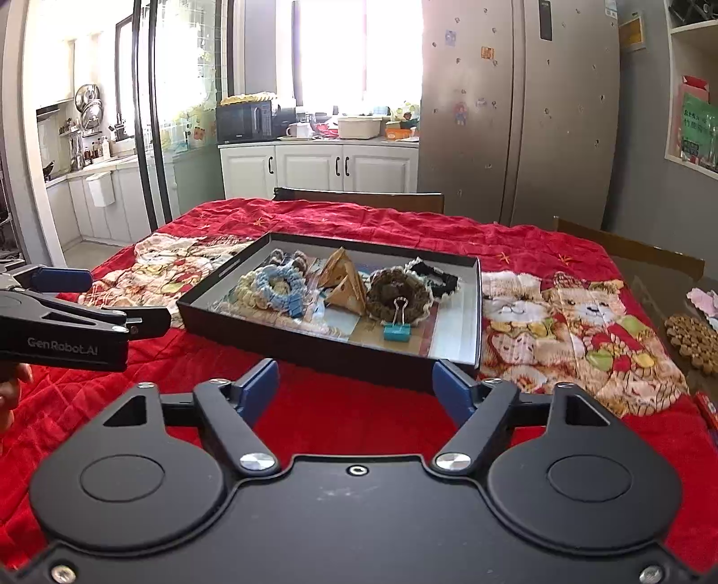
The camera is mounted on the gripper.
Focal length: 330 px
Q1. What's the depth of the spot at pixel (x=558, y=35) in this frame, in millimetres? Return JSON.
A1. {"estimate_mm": 913}

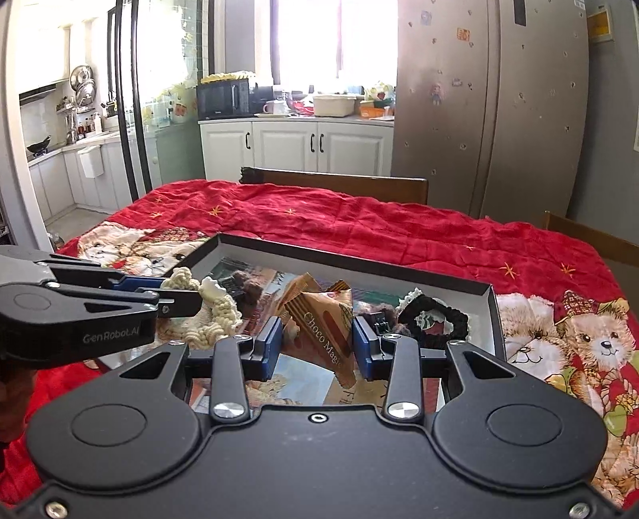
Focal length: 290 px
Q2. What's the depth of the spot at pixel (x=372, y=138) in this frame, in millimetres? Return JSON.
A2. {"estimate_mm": 1571}

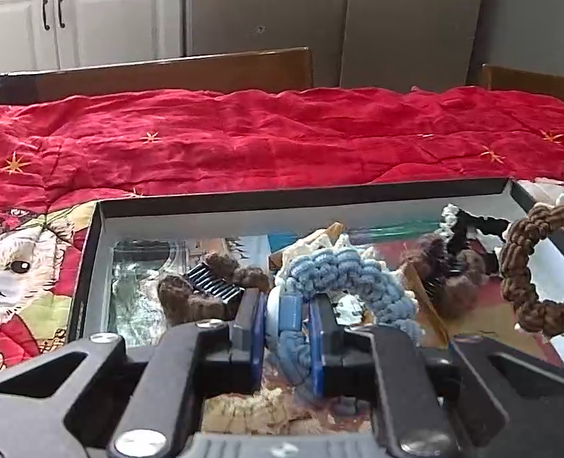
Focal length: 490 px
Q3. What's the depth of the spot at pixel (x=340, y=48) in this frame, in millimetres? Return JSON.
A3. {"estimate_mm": 1365}

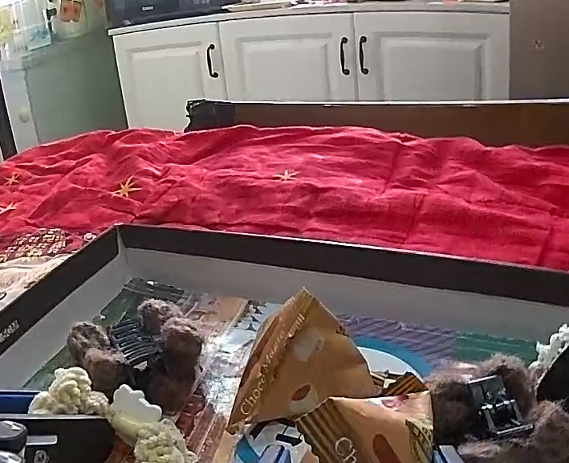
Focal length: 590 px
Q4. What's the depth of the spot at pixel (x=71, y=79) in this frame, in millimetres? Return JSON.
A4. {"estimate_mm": 2089}

